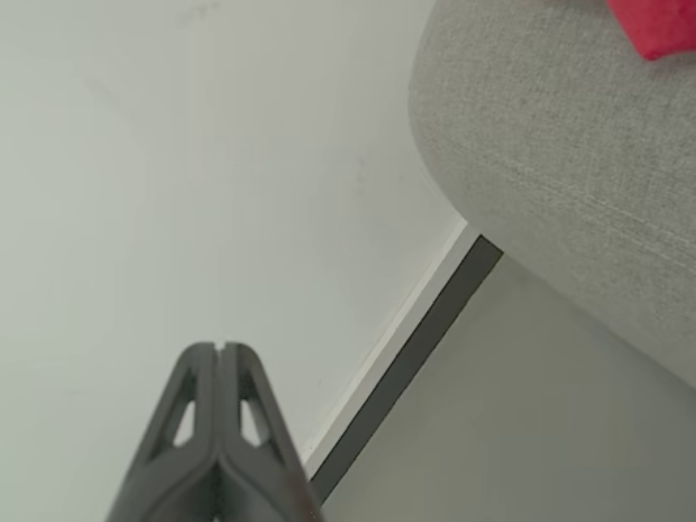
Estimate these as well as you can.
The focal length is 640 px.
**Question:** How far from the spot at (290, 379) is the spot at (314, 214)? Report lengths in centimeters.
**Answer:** 21.0 centimeters

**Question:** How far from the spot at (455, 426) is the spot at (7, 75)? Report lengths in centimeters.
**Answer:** 61.5 centimeters

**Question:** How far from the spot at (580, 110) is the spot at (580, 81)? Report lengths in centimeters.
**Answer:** 1.2 centimeters

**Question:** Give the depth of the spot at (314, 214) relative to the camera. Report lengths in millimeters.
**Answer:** 709 millimeters

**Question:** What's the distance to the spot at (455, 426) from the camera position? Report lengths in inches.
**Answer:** 30.4 inches

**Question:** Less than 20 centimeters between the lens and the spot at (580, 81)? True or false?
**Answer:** false

